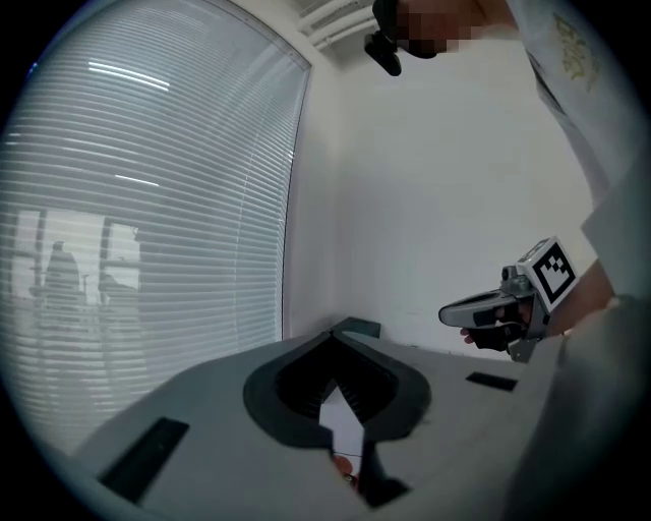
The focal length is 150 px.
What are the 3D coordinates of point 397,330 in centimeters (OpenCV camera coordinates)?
(28.0, 28.0, 54.6)

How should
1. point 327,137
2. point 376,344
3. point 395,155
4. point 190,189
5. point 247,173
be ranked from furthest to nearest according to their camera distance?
point 327,137 → point 395,155 → point 247,173 → point 190,189 → point 376,344

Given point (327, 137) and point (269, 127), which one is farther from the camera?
point (327, 137)

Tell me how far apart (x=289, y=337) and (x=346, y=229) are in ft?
1.696

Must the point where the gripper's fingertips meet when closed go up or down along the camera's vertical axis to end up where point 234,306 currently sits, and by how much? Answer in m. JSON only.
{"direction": "down", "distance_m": 0.083}

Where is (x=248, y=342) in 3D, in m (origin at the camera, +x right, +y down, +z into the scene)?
(-0.244, 0.260, 0.417)

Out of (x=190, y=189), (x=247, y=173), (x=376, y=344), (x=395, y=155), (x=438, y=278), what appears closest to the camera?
(x=376, y=344)

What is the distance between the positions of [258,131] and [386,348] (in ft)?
2.120

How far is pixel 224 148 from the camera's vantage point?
0.332 m

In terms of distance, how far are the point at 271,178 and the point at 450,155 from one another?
2.318ft

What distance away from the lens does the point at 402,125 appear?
1.835 ft

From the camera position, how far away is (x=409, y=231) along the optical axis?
0.548m

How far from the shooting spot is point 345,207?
2.349ft

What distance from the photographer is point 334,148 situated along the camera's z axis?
2.404 ft

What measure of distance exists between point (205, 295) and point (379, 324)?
61.1 cm

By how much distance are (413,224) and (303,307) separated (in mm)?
532

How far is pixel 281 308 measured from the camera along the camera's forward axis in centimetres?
50.0

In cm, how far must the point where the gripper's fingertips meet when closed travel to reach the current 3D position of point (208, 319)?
40.2

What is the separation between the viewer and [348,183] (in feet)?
2.342

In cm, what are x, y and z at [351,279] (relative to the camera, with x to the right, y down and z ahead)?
(11.1, 8.8, 67.6)

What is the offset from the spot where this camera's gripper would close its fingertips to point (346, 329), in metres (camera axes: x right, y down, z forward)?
(0.065, 0.205, 0.428)

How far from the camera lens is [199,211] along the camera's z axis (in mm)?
312

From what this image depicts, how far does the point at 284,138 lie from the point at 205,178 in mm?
350

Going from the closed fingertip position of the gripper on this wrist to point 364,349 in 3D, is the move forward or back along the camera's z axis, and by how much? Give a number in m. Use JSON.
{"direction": "back", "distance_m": 0.031}

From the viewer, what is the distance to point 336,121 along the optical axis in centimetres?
75.4

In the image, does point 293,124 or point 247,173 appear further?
point 293,124

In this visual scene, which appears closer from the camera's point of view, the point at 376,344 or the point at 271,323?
the point at 376,344
